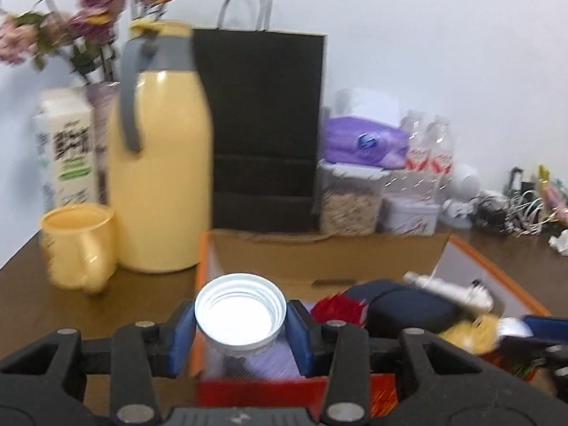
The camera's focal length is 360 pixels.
how wide would u say the yellow jug at <160, 130> is
No need to be exact. Write numbers in words. Thirteen centimetres
How much distance separates the camera from the box at <309, 269>? No need to be exact. Write numbers in words. Forty-three centimetres
I'm trying to figure out if the yellow jug at <160, 130> or the milk carton at <64, 119> is closer to the camera. Which? The yellow jug
